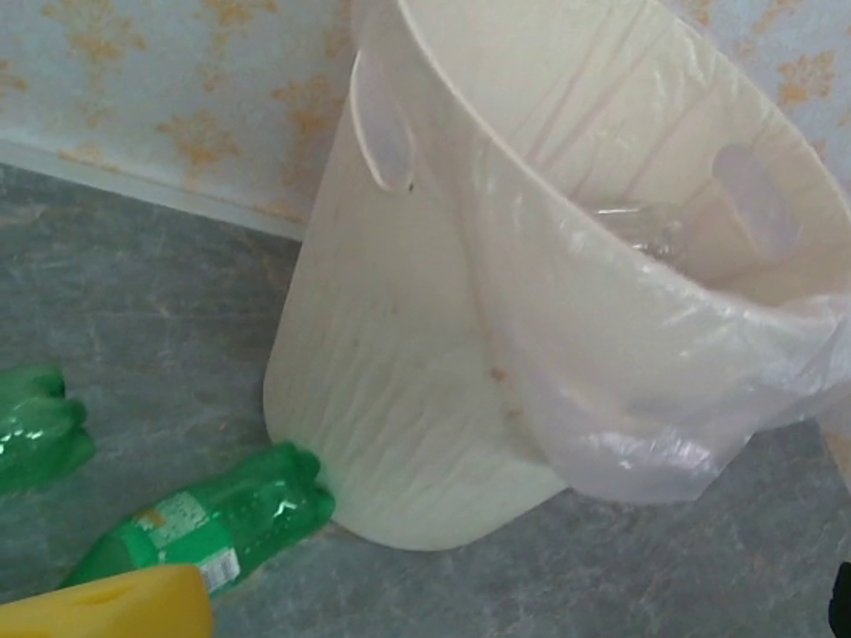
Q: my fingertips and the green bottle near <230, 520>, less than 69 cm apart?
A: Yes
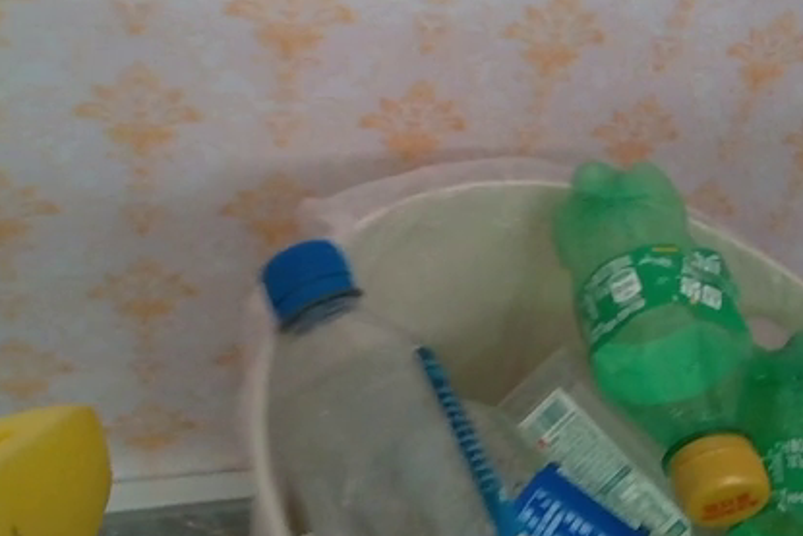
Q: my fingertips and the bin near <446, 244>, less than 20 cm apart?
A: No
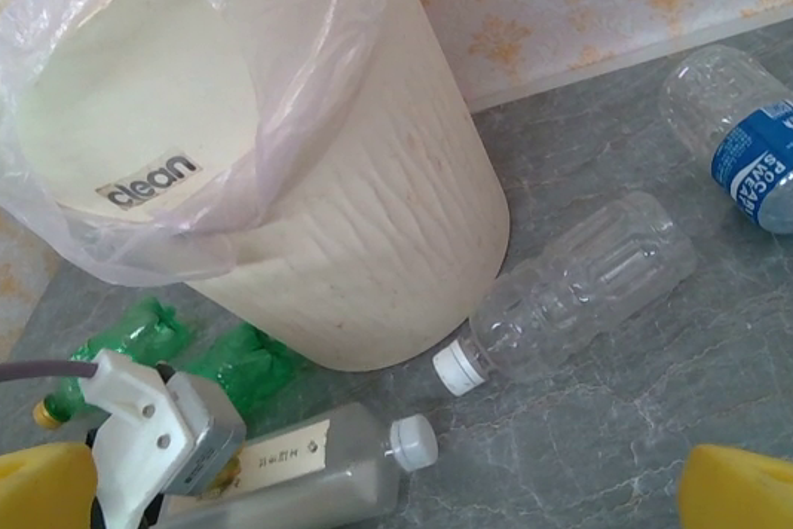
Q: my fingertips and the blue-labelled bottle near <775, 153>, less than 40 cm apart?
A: Yes
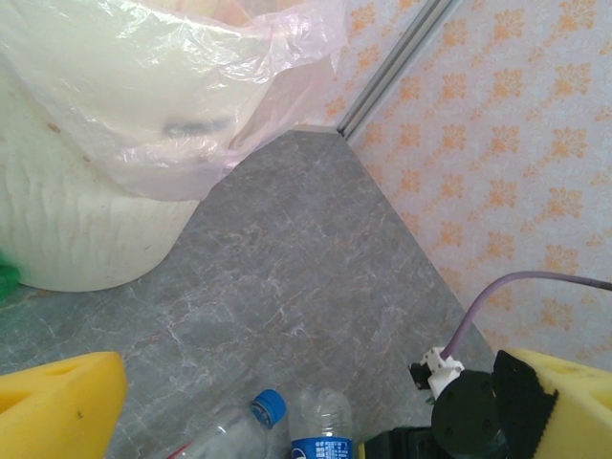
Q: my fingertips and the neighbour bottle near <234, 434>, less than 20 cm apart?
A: No
